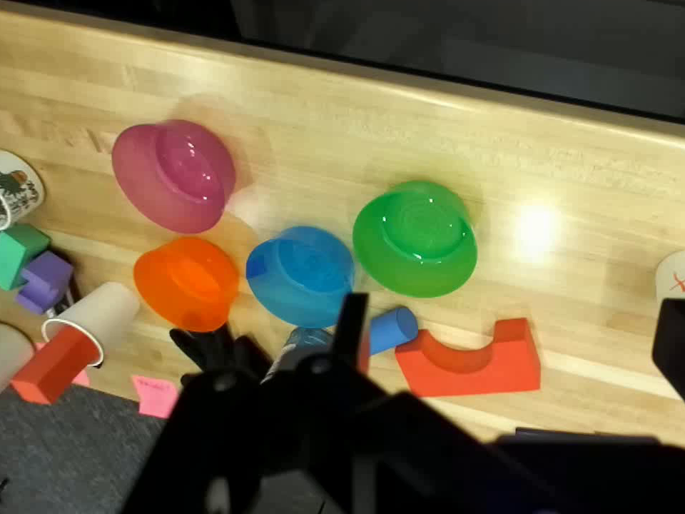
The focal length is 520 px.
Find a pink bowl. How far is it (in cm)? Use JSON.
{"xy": [175, 175], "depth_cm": 55.5}
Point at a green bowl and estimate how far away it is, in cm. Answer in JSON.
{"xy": [416, 250], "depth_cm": 54.1}
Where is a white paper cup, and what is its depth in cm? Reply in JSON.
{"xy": [102, 313], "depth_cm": 65.6}
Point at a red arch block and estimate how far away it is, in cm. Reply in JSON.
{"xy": [444, 372], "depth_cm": 58.7}
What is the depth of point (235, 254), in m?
0.606
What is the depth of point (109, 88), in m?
0.512
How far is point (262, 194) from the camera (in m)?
0.547
